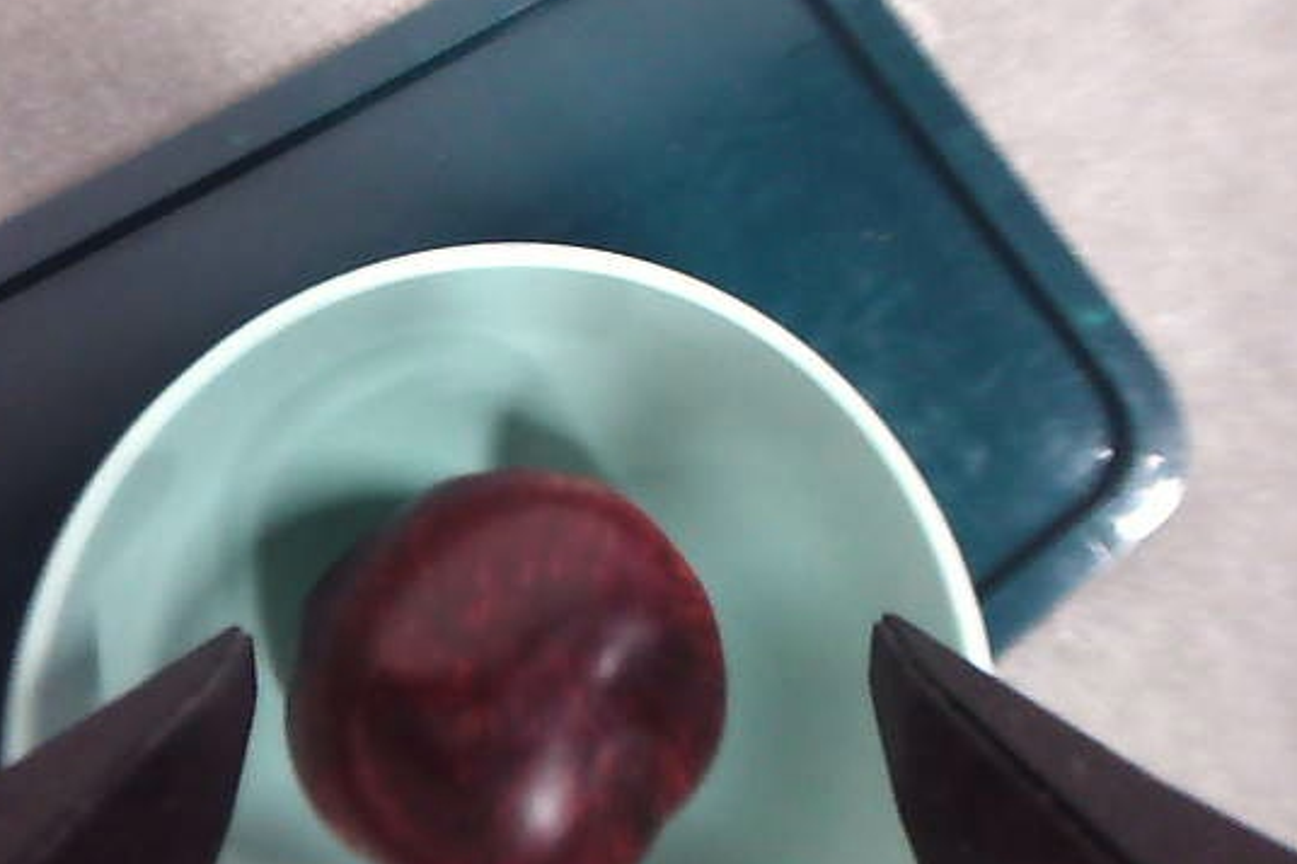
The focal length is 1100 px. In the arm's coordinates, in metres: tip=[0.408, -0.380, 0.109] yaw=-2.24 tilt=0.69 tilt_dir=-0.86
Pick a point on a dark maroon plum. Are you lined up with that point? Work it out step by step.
Dark maroon plum: pixel (504, 693)
Going straight down, the gripper lands at: (557, 662)
Offset right in the picture ≈ -0.007 m
Offset up in the picture ≈ -0.003 m
Picture right, in the arm's axes = (cos(yaw), sin(yaw)) = (cos(-2.24), sin(-2.24)) = (-0.620, -0.784)
Picture up, in the arm's axes = (-sin(yaw), cos(yaw)) = (0.784, -0.620)
Move = offset right · picture right + offset up · picture up = -0.007 · (-0.620, -0.784) + (-0.003) · (0.784, -0.620) = (0.002, 0.007) m
Target = tip + move = (0.408, -0.380) + (0.002, 0.007) = (0.410, -0.373) m
Distance to move = √(0.002² + 0.007²) = 0.007 m
Lined up (within 0.02 m)? 0.007 < 0.02, so yes
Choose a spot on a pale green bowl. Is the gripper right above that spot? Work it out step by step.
Pale green bowl: pixel (792, 463)
Going straight down, the gripper lands at: (557, 662)
Offset right in the picture ≈ 0.037 m
Offset up in the picture ≈ 0.031 m
Picture right, in the arm's axes = (cos(yaw), sin(yaw)) = (cos(-2.24), sin(-2.24)) = (-0.620, -0.784)
Picture up, in the arm's axes = (-sin(yaw), cos(yaw)) = (0.784, -0.620)
Move = offset right · picture right + offset up · picture up = 0.037 · (-0.620, -0.784) + 0.031 · (0.784, -0.620) = (0.001, -0.048) m
Target = tip + move = (0.408, -0.380) + (0.001, -0.048) = (0.409, -0.428) m
Distance to move = √(0.001² + (-0.048)²) = 0.048 m
Lined up (within 0.02 m)? 0.048 ≥ 0.02, so no
